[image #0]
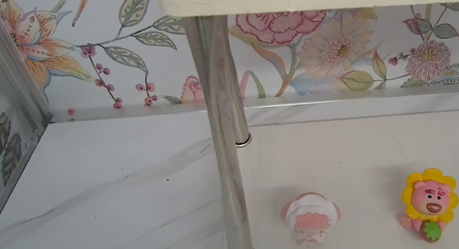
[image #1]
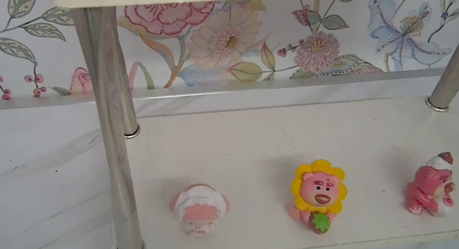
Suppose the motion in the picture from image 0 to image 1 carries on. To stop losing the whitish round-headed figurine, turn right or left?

left

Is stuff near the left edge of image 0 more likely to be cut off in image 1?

yes

